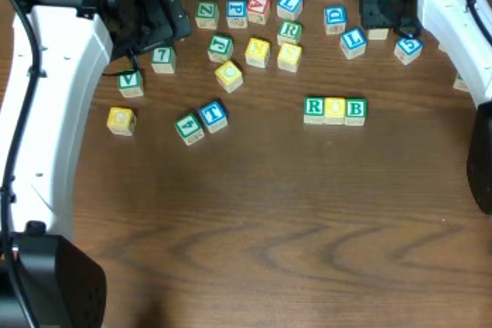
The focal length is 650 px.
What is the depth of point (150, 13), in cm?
69.4
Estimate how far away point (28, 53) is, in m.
0.480
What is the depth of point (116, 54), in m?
0.690
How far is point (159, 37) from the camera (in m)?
0.695
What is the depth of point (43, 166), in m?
0.444
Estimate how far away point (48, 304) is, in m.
0.437
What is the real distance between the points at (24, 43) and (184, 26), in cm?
25.2
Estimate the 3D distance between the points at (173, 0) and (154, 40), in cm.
5.4
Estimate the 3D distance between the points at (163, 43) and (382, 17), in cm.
32.8
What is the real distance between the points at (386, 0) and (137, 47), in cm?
33.4
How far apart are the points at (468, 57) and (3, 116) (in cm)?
42.3
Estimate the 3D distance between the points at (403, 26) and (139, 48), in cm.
38.2
